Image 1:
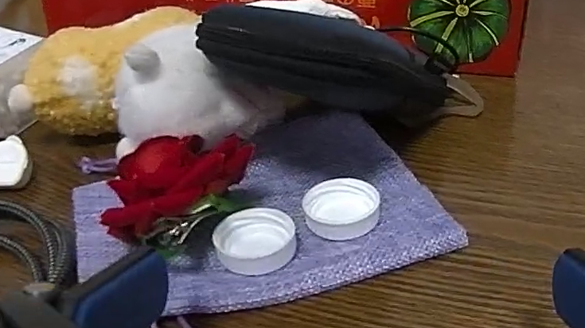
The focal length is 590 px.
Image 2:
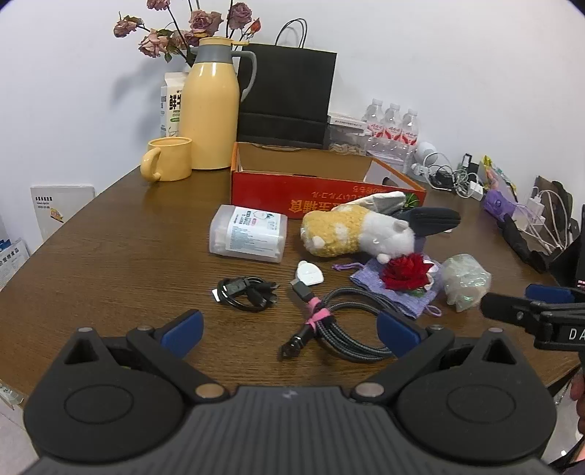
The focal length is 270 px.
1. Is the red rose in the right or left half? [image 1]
left
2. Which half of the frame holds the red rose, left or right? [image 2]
right
